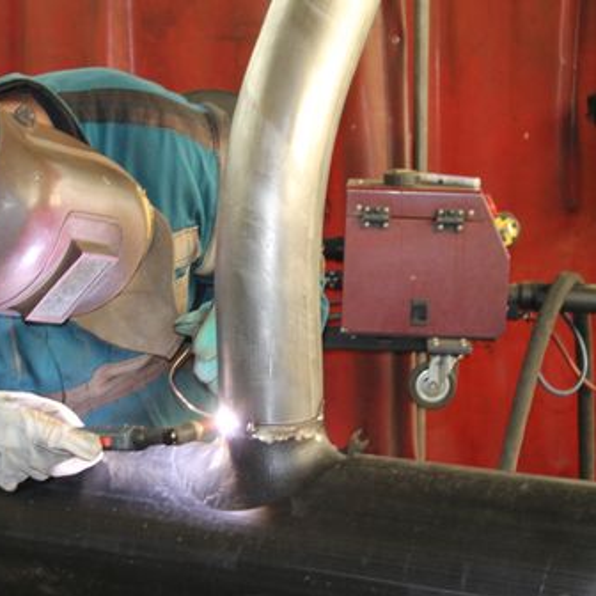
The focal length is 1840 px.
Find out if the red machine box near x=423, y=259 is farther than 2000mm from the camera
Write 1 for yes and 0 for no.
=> 1
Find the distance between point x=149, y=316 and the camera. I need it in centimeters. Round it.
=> 265
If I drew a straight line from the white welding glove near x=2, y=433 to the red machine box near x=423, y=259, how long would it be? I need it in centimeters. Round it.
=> 102
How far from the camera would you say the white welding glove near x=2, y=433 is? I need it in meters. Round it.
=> 2.36
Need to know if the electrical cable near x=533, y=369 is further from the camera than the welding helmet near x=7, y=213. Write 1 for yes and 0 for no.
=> 1
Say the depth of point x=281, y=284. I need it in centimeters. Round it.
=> 211
